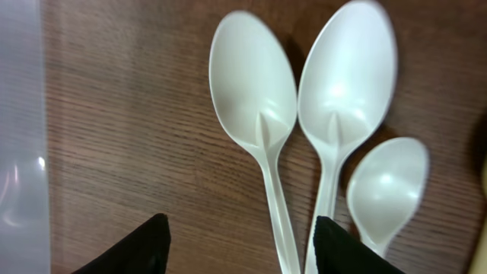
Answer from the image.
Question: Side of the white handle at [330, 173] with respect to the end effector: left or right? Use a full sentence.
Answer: In this image, the white handle at [330, 173] sits on the gripper's right.

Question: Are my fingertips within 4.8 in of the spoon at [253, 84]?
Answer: Yes.

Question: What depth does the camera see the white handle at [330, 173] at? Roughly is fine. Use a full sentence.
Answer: The white handle at [330, 173] appears at a camera distance of 5 in.

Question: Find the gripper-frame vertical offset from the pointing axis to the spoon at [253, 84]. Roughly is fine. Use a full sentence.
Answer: For the arm to point straight at the spoon at [253, 84], its up/down shift in the gripper frame is 2 in up.

